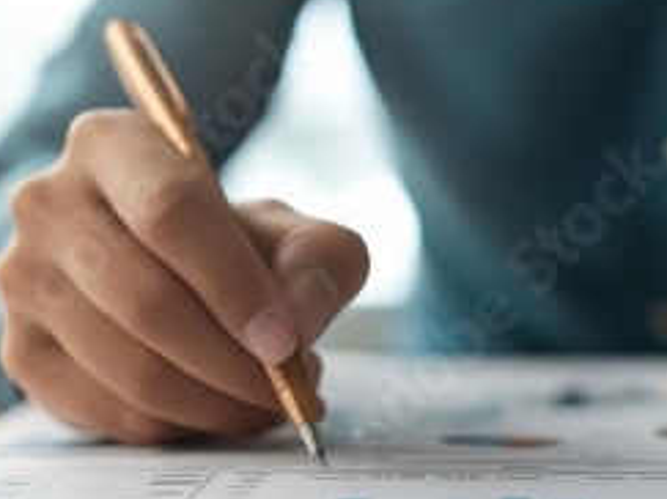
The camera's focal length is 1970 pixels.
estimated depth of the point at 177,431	49.1 cm
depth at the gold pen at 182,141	49.5 cm
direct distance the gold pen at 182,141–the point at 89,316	5.0 cm
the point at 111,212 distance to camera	48.1 cm
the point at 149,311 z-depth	46.3 cm
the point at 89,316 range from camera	48.2 cm
